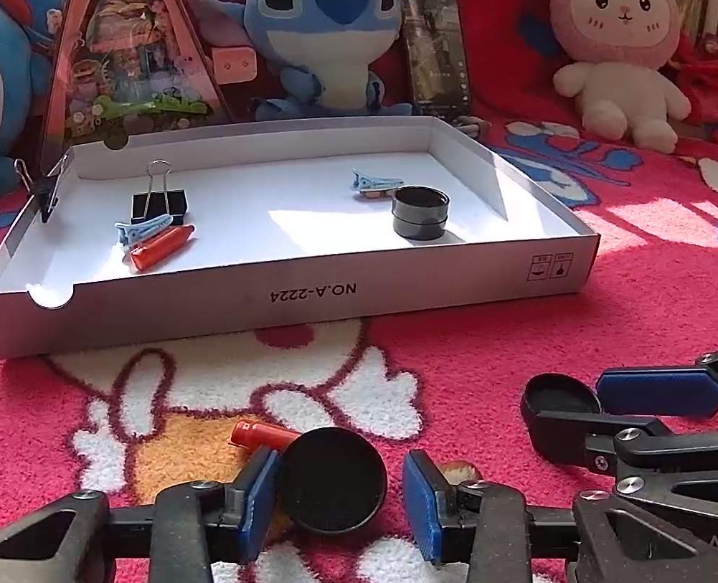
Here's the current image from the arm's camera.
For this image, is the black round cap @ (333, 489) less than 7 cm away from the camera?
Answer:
no
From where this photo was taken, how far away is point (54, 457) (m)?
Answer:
0.162 m
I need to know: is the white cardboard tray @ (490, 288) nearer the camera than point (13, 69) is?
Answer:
yes
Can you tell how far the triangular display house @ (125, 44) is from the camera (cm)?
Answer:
39.1 cm
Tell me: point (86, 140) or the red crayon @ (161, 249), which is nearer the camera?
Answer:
the red crayon @ (161, 249)
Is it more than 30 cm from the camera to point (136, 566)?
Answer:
no
